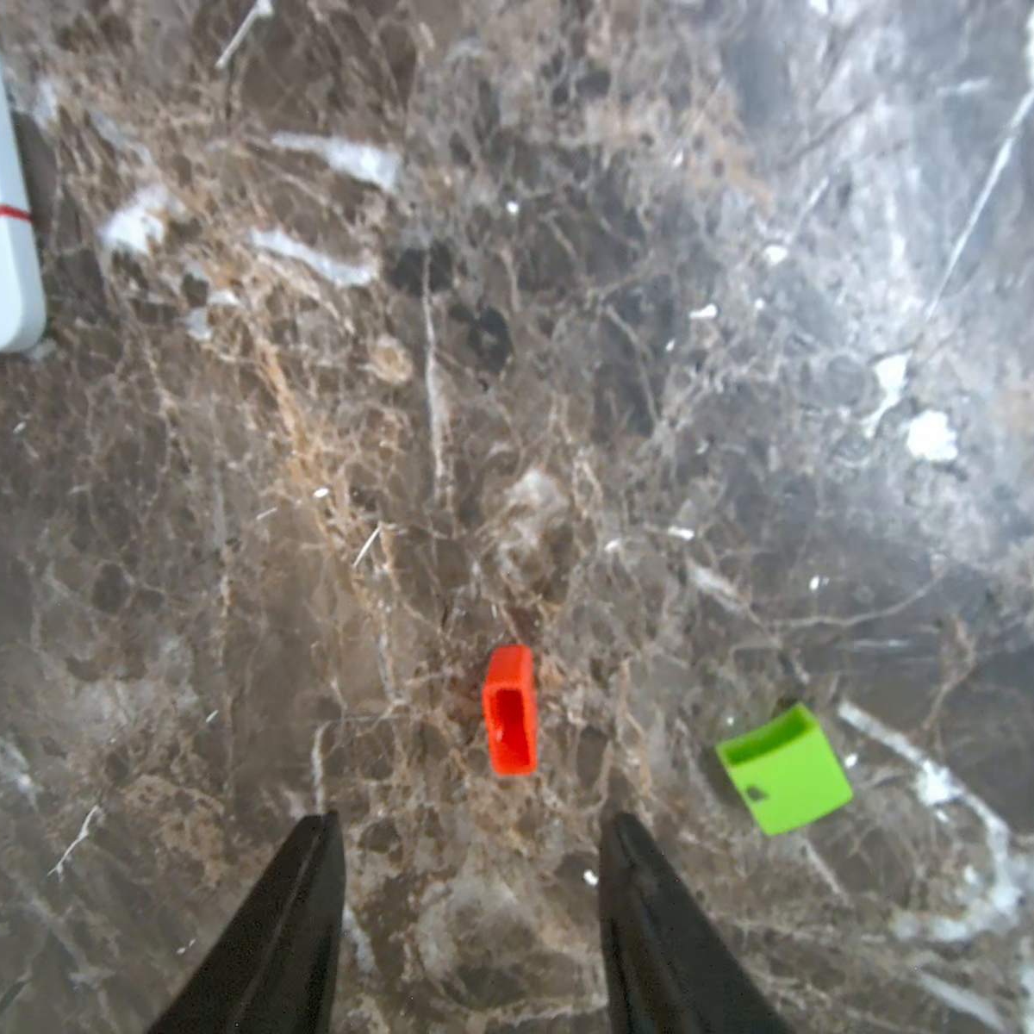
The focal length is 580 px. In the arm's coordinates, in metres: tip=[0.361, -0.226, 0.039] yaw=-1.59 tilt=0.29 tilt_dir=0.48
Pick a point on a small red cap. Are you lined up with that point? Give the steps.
Small red cap: at (511, 713)
Where the gripper would land: (483, 760)
Error right in the picture ≈ 0.006 m
Error up in the picture ≈ 0.010 m
Picture right, in the arm's axes = (cos(yaw), sin(yaw)) = (cos(-1.59), sin(-1.59)) = (-0.019, -1.000)
Picture up, in the arm's axes = (-sin(yaw), cos(yaw)) = (1.000, -0.019)
Move = error right × picture right + error up × picture up = 0.006 × (-0.019, -1.000) + 0.010 × (1.000, -0.019) = (0.010, -0.006) m
New position = tip + move = (0.361, -0.226) + (0.010, -0.006) = (0.371, -0.232) m
Distance to move = √(0.010² + (-0.006)²) = 0.012 m
Lined up (within 0.02 m)? 0.012 < 0.02, so yes
